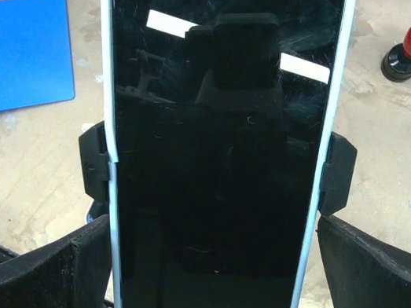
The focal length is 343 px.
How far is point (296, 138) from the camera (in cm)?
11.4
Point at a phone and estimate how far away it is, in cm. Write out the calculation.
Location: (223, 166)
Endpoints: (108, 172), (351, 172)
Span in the image = 351 - 108 = 243 px
Physical span: about 8.5 cm
Depth = focal length * physical span / span in the image = 343 * 8.5 / 243 = 12.0 cm
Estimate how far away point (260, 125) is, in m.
0.113
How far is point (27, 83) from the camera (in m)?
0.447
